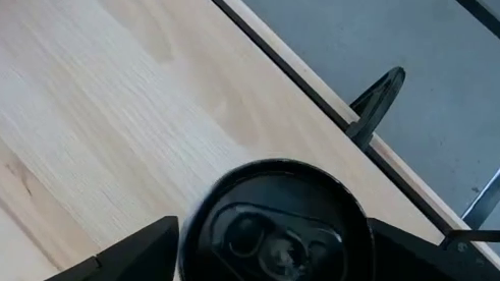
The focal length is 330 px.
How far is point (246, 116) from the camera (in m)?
0.26
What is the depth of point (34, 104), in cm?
24.5
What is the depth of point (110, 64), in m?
0.26
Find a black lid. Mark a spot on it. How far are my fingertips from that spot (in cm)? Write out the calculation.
Where the fingertips would meet: pixel (272, 231), depth: about 10.9 cm
Black lid: pixel (278, 254), depth: about 8.7 cm
Ahead = object depth - fingertip depth = 8.7 - 10.9 = -2.2 cm
Right of the fingertips: about -0.1 cm
Down from the fingertips: about 0.2 cm
Distance = sqrt(ahead^2 + right^2 + down^2) = sqrt((-2.2)^2 + (-0.1)^2 + 0.2^2) = 2.2 cm
